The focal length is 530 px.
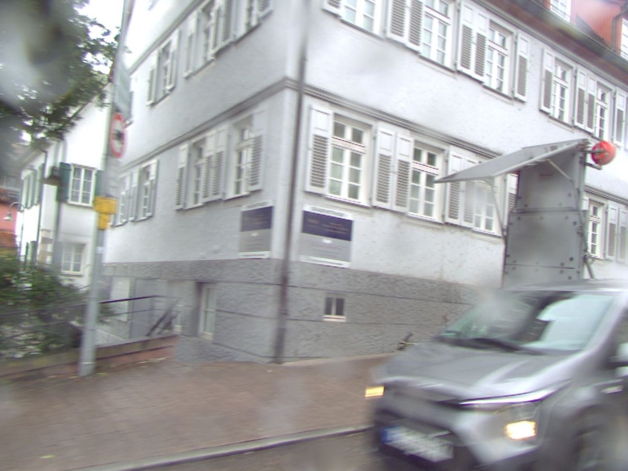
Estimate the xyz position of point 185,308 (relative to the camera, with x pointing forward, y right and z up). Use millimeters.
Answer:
(10541, -2599, -1411)

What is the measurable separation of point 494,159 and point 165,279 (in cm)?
760

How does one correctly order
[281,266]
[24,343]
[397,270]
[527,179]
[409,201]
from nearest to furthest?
[24,343], [281,266], [527,179], [397,270], [409,201]

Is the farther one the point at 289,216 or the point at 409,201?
the point at 409,201

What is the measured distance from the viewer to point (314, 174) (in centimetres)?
865

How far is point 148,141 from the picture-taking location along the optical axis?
44.2 feet

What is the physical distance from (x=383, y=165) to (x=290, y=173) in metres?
2.05

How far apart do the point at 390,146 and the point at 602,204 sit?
25.4 ft

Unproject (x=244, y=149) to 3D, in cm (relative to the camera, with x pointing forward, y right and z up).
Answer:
(958, -126, 149)

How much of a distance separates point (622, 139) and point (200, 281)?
1185cm

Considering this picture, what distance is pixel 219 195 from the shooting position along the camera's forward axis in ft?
32.3

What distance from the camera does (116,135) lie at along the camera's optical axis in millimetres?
7119

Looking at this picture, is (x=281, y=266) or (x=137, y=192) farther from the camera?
(x=137, y=192)

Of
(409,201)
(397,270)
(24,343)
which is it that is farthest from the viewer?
(409,201)

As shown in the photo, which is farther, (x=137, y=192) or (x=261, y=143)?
(x=137, y=192)

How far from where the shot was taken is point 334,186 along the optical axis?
9534mm

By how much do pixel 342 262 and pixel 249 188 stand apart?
1977mm

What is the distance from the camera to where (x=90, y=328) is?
6.90m

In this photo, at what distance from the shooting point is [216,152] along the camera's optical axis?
32.9ft

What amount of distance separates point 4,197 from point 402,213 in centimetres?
3255

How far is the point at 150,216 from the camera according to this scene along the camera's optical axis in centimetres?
1296

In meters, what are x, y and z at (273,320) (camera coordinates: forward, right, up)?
(8.15, -0.64, -1.27)

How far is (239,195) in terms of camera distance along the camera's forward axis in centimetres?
919
